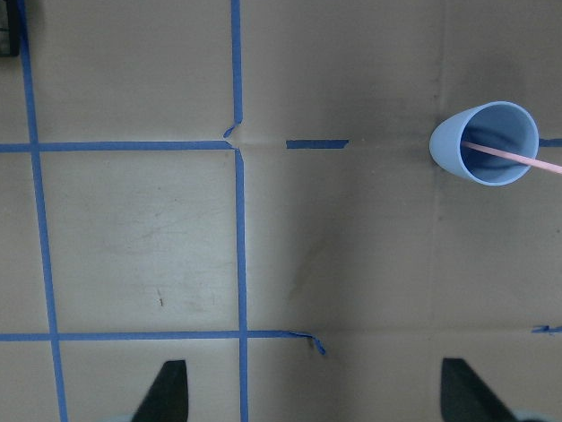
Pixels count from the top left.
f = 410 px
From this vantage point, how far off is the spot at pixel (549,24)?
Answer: Around 47.3 centimetres
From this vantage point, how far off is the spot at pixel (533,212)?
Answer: Around 50.9 centimetres
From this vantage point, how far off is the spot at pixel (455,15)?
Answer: Around 47.1 centimetres
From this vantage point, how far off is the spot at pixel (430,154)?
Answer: Around 49.7 centimetres
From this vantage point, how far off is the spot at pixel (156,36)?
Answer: Around 47.3 centimetres
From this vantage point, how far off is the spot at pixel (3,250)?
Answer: Around 51.3 centimetres
